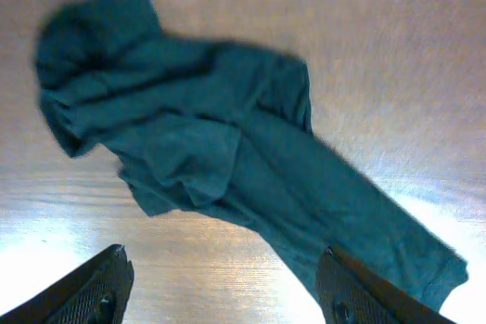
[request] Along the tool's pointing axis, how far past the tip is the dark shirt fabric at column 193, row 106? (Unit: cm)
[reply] The forward distance from the fingertips along the tool axis to the dark shirt fabric at column 193, row 106 is 19.3 centimeters.
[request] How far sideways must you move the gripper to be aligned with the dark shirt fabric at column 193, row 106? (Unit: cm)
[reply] With respect to the gripper tips, the lateral displacement of the dark shirt fabric at column 193, row 106 is 2.7 centimeters to the left.
